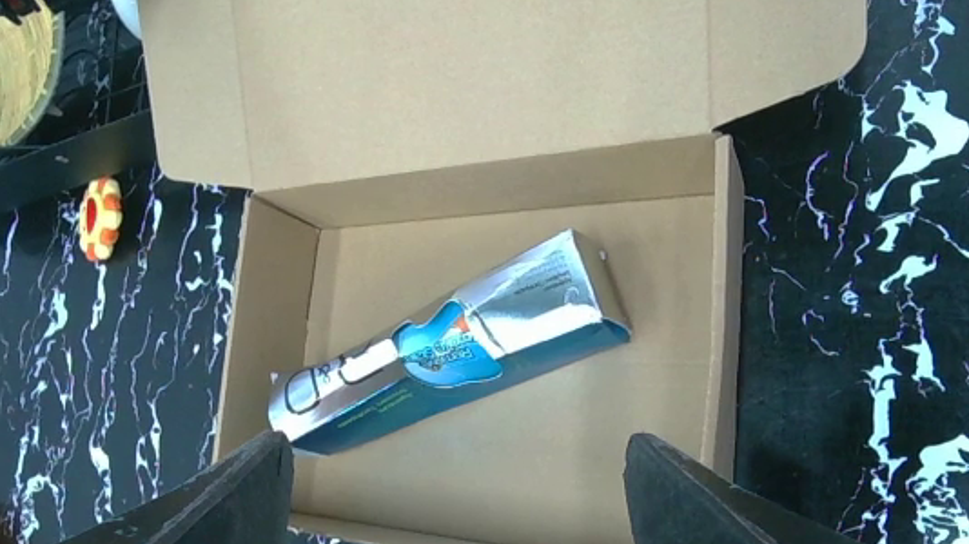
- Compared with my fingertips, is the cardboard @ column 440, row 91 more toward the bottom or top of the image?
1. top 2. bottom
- 1
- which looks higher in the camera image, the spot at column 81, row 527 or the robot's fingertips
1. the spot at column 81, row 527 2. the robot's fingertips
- 2
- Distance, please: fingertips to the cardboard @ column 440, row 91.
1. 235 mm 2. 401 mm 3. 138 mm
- 1
